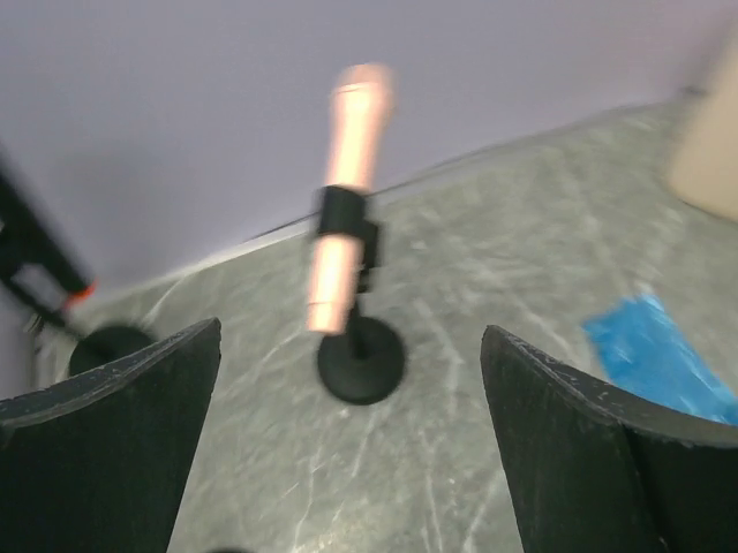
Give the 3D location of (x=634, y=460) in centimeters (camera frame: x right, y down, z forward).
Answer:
(3.8, 2.6, 6.3)

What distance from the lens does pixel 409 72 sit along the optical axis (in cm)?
55.4

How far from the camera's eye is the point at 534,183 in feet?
2.212

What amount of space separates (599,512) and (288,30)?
495mm

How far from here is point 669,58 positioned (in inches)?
27.96

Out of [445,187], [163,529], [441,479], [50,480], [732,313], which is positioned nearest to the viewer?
[50,480]

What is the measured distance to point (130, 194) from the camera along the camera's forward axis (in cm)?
53.0

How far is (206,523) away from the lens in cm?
45.7

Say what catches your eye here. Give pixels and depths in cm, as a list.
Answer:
- trash bags (657, 358): 51.6 cm

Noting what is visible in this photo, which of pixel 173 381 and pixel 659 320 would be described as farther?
pixel 659 320

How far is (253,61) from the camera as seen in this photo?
465mm

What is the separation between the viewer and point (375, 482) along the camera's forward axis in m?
0.468

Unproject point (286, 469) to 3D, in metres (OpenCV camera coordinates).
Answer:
(-0.087, 0.203, 0.481)

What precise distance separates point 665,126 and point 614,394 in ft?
2.670

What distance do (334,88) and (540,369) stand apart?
0.501m

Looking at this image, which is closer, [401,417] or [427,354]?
[401,417]

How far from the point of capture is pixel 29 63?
391 mm

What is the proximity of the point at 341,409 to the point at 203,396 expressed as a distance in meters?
0.394
